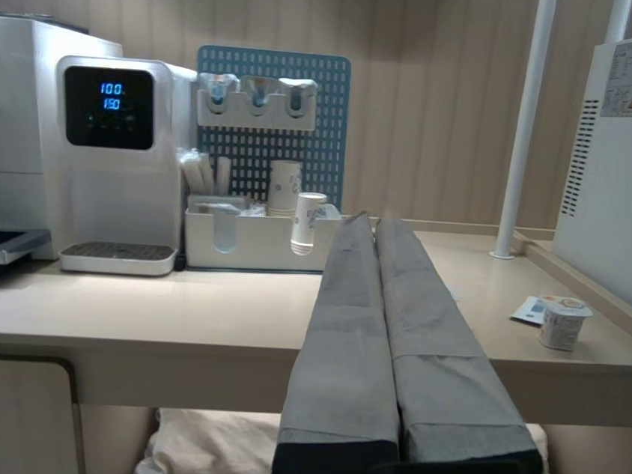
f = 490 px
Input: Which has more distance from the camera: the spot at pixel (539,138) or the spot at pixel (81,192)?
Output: the spot at pixel (539,138)
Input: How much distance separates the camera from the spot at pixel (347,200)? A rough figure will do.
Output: 1295 millimetres
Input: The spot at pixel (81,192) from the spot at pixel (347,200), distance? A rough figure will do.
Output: 643 millimetres
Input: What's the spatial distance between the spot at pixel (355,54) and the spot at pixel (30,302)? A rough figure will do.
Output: 879 millimetres
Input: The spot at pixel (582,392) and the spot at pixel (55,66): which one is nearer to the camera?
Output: the spot at pixel (582,392)
